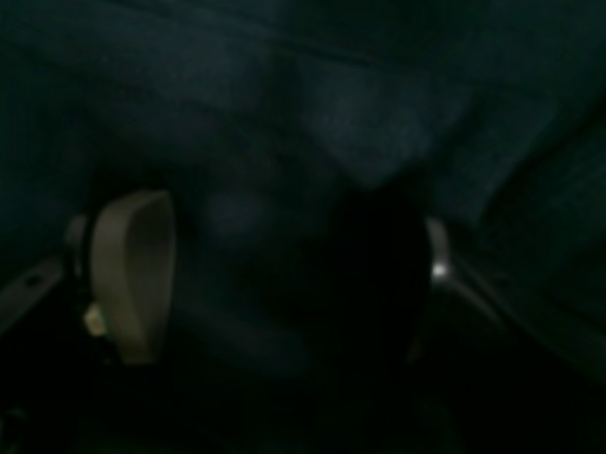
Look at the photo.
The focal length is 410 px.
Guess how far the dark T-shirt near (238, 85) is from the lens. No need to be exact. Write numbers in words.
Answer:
ninety-eight millimetres
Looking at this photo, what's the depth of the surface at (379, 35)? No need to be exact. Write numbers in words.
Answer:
ninety-four millimetres
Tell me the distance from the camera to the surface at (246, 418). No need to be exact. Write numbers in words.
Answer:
one hundred eleven millimetres
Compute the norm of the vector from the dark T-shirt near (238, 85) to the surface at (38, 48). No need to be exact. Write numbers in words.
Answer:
fifty-four millimetres
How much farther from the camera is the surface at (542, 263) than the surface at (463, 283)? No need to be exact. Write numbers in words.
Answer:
twenty-one millimetres
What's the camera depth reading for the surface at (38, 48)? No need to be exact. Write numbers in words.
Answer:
one hundred one millimetres
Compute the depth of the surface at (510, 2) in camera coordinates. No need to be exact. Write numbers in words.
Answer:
ninety-two millimetres
